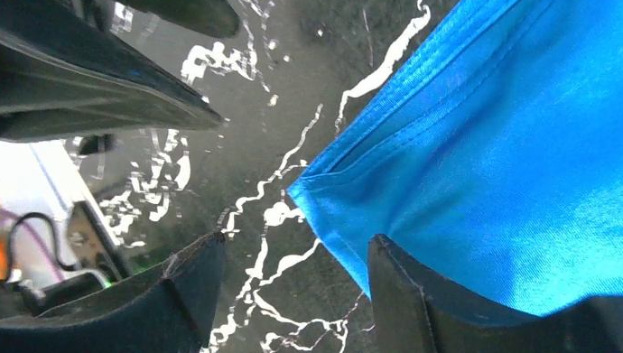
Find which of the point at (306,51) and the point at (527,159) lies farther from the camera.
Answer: point at (306,51)
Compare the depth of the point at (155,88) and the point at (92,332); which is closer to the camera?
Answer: point at (92,332)
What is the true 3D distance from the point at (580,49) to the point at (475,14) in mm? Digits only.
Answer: 36
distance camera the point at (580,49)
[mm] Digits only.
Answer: 121
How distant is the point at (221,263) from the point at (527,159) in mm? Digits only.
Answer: 116
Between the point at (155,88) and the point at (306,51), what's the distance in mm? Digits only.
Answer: 85
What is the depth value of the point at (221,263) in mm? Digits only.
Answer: 146
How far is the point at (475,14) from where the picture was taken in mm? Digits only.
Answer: 140
